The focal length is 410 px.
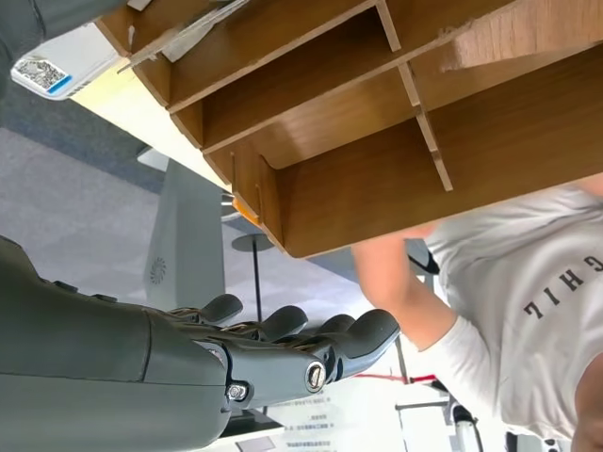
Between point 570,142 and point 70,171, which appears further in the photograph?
point 70,171

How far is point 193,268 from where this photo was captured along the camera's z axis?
1.351 meters

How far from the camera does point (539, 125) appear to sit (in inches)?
8.11

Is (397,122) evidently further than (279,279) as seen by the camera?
No

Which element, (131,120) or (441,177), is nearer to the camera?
(441,177)

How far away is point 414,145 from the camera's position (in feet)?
0.751

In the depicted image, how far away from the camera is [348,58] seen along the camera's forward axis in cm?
17.4

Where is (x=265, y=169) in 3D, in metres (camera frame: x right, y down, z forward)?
(-0.023, -0.035, 0.252)

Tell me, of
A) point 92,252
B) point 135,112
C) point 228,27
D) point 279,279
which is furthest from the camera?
point 279,279

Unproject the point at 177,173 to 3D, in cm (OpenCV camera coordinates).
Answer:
(-44.8, -18.8, 143.5)

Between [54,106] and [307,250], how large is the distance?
4.660ft

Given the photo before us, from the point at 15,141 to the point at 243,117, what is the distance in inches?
64.73

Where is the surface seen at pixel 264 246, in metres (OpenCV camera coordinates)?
(-0.252, 0.135, 2.681)

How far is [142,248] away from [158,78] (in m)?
2.494

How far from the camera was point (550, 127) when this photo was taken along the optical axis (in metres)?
0.203

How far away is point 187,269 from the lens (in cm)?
132.4

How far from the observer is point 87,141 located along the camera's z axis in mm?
1492

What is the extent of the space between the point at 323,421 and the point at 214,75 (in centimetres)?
562.7

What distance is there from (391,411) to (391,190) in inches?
213.69

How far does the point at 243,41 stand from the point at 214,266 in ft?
4.312

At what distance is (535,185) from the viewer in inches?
7.78

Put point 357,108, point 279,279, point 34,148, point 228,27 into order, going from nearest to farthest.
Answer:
point 228,27
point 357,108
point 34,148
point 279,279

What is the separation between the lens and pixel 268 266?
306.4 cm
